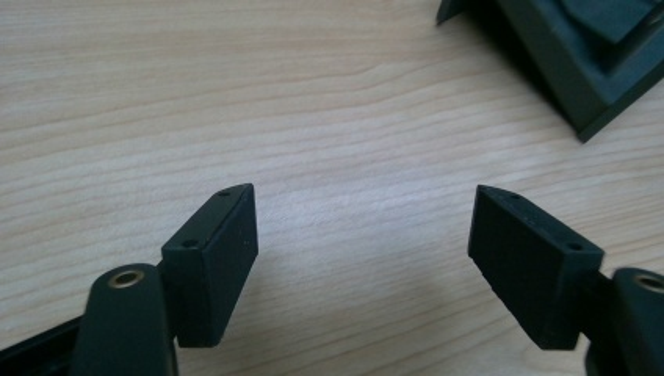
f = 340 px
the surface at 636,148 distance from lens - 15.1 centimetres.
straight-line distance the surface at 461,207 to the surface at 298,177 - 6.3 centimetres.
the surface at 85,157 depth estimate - 12.6 centimetres.
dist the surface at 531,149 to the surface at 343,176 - 8.3 centimetres.
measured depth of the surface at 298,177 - 13.0 centimetres.
